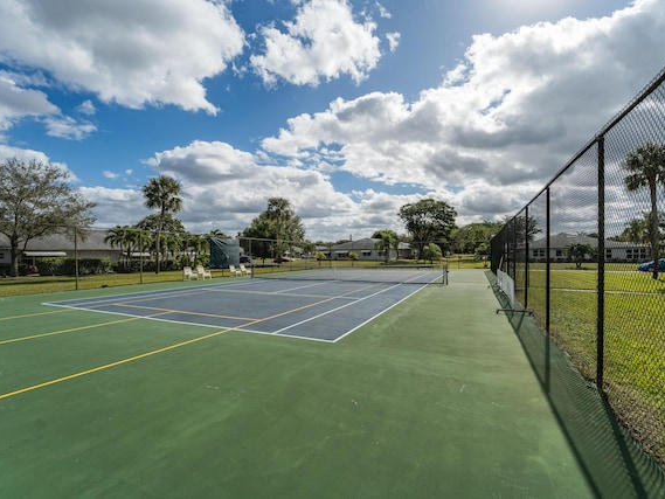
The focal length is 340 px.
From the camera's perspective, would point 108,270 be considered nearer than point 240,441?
No

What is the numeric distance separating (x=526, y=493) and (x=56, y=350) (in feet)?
22.9

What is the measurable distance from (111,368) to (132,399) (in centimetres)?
135

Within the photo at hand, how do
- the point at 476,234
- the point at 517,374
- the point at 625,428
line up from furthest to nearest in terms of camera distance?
the point at 476,234 → the point at 517,374 → the point at 625,428

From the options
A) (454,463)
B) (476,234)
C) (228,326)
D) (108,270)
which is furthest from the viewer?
(476,234)

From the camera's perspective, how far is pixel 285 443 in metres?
2.88

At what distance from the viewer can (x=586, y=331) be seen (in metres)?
6.89

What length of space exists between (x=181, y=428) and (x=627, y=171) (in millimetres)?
4656

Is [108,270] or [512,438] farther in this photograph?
[108,270]

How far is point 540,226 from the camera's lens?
7.61 metres

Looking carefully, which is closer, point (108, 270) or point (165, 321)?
point (165, 321)

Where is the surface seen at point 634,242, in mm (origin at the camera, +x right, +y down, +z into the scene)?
(2730, -62, 3051)

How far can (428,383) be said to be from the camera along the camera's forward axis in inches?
164

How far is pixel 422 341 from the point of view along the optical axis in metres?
6.16

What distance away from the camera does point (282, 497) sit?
7.38ft

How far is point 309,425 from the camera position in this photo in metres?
3.18

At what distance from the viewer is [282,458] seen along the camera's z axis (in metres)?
2.67

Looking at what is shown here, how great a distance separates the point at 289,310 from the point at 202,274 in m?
13.5

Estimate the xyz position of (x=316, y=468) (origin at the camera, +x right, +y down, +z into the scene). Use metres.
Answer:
(-0.12, 1.65, 2.55)

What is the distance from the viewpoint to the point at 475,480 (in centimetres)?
239

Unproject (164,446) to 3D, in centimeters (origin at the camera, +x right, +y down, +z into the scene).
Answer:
(-143, 168, 286)

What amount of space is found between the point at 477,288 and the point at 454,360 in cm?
1169

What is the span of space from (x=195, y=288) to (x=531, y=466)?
16092 millimetres
